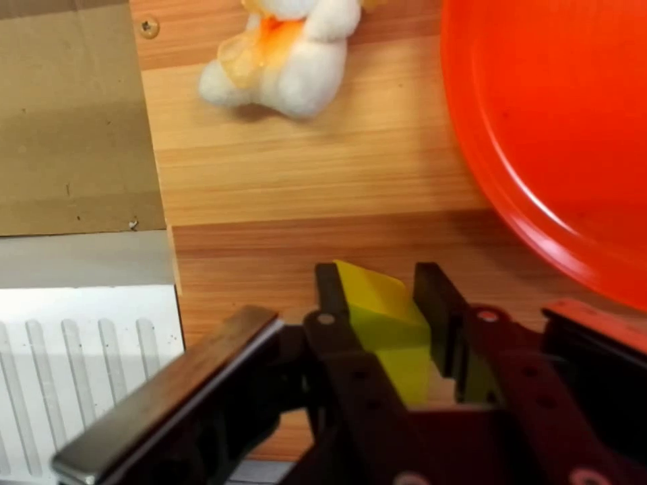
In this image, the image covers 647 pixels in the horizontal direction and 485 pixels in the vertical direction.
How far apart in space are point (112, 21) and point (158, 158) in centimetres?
12.5

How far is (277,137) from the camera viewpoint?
18.4cm

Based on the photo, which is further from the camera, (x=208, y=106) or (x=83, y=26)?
(x=83, y=26)

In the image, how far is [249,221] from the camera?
7.63 inches

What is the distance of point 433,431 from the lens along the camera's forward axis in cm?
8.8

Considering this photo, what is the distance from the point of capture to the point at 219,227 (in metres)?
0.196

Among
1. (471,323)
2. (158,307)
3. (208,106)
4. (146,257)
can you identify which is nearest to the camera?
(471,323)

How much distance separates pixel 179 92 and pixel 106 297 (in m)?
0.096

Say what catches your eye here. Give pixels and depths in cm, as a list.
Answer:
- orange-red plate (602,134): 16.2 cm
- yellow toy (380,313): 15.6 cm
- small plush animal (300,75): 14.6 cm

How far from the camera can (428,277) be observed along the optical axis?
0.163m

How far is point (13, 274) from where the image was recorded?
0.805 feet

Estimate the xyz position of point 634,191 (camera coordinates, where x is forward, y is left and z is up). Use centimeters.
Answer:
(16.5, -10.0, 1.6)

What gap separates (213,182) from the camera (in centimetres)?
19.1

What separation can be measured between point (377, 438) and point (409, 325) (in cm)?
8.2

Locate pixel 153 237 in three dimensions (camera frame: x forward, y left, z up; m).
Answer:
(0.297, 0.104, 0.003)

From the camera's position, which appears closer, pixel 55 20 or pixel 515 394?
pixel 515 394

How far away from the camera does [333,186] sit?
186mm

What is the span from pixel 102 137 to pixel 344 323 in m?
0.234
